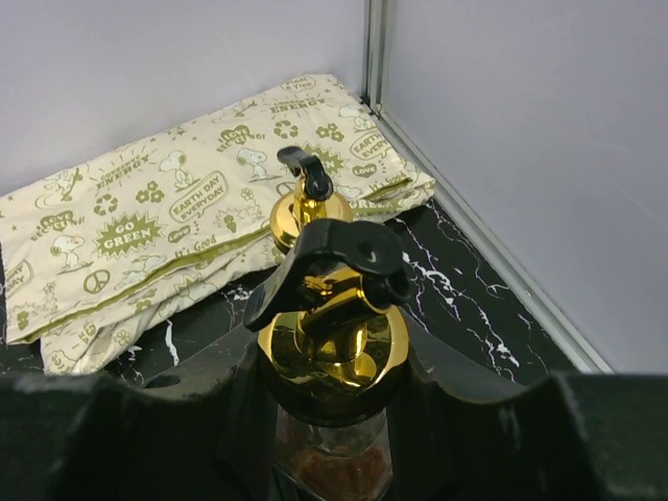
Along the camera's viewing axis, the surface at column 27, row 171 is 51 centimetres out.
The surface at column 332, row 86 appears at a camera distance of 57 centimetres.
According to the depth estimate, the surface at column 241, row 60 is 53 centimetres from the camera.
